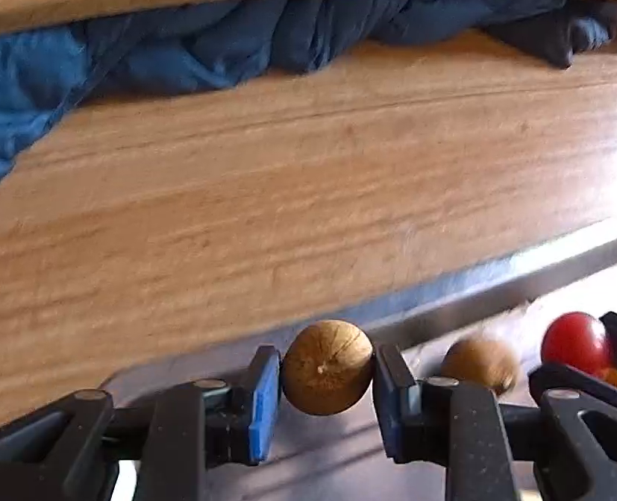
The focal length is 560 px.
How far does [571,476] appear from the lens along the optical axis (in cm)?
7.2

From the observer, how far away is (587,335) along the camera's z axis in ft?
0.483

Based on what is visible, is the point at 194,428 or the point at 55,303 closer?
the point at 194,428

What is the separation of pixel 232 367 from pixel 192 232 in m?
0.066

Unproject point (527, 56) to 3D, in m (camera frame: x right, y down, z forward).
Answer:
(0.144, -0.127, 0.328)

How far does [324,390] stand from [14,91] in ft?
0.591

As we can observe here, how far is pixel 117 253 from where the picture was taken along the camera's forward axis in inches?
8.45

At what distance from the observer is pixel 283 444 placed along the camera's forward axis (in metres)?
0.188

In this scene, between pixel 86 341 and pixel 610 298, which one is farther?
pixel 610 298

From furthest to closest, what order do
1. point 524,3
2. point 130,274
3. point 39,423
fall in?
point 524,3
point 130,274
point 39,423

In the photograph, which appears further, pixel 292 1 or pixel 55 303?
pixel 292 1

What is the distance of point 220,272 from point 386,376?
116mm

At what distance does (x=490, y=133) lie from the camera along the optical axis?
28.3 cm

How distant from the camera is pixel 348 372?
136 mm

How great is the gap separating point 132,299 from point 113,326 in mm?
13

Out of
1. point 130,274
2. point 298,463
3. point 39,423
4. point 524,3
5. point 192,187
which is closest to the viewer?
point 39,423

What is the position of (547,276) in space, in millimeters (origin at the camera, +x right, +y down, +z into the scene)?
(107, 13, 232)

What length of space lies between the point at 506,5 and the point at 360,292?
21.4 cm

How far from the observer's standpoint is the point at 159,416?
87 mm

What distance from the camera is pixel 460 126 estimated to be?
0.925 feet

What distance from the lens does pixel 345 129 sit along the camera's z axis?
26.7cm

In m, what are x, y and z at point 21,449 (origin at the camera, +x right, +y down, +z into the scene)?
(-0.046, 0.033, 0.077)

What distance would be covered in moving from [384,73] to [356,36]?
0.027m
